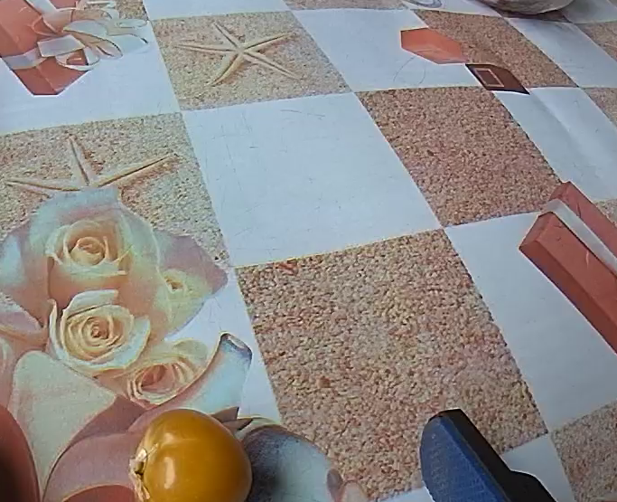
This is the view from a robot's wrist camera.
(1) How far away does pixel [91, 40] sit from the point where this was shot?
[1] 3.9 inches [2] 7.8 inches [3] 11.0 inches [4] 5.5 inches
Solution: 2
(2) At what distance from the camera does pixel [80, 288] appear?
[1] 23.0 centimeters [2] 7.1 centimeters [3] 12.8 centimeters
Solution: 3
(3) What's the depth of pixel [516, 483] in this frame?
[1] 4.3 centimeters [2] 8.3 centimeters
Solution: 2
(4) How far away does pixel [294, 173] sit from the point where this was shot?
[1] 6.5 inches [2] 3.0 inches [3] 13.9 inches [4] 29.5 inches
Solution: 1
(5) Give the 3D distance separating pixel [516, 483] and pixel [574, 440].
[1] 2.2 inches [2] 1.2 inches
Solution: 1
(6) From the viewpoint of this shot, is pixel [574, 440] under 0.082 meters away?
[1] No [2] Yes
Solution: 1
